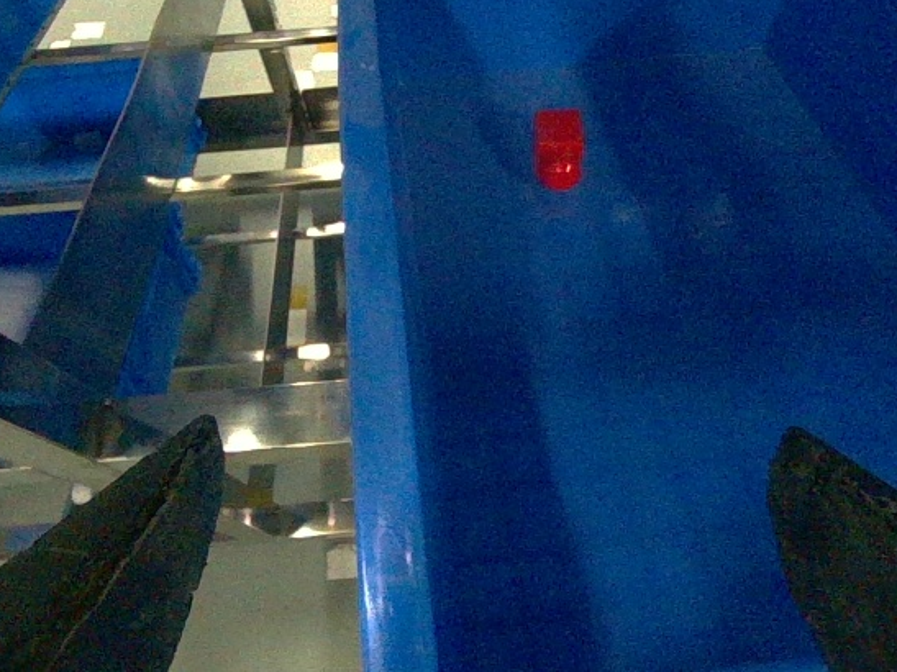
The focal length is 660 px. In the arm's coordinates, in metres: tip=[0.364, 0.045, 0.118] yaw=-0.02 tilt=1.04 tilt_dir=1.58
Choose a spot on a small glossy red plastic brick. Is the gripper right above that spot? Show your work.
Small glossy red plastic brick: pixel (558, 127)
Going straight down, the gripper lands at: (477, 587)
Offset right in the picture ≈ 0.060 m
Offset up in the picture ≈ 0.299 m
Picture right, in the arm's axes = (cos(yaw), sin(yaw)) = (cos(-0.02), sin(-0.02)) = (1.000, -0.020)
Picture up, in the arm's axes = (-sin(yaw), cos(yaw)) = (0.020, 1.000)
Move = offset right × picture right + offset up × picture up = 0.060 × (1.000, -0.020) + 0.299 × (0.020, 1.000) = (0.066, 0.298) m
Target = tip + move = (0.364, 0.045) + (0.066, 0.298) = (0.430, 0.343) m
Distance to move = √(0.066² + 0.298²) = 0.305 m
Lined up (within 0.02 m)? 0.305 ≥ 0.02, so no
